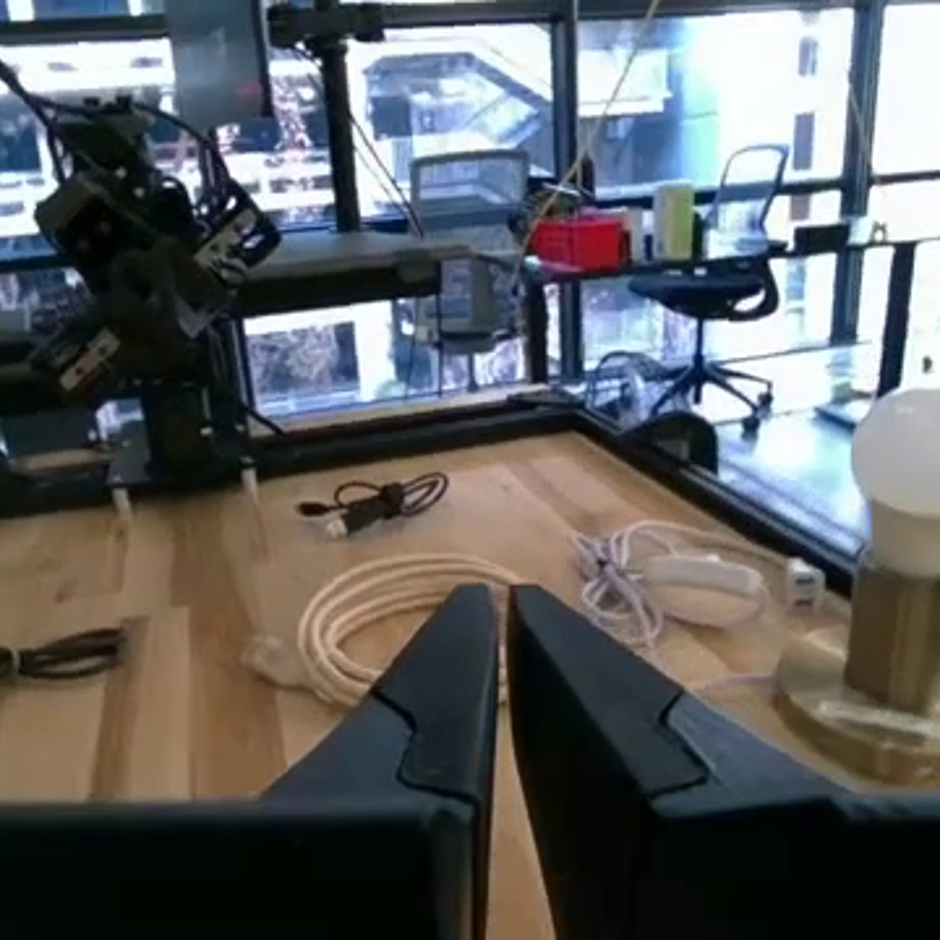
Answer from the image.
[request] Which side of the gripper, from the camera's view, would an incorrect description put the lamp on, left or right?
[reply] left
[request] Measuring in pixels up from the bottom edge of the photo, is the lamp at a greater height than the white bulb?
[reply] no
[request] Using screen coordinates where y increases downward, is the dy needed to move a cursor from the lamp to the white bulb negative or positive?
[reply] negative
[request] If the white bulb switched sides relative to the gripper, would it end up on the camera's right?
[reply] no
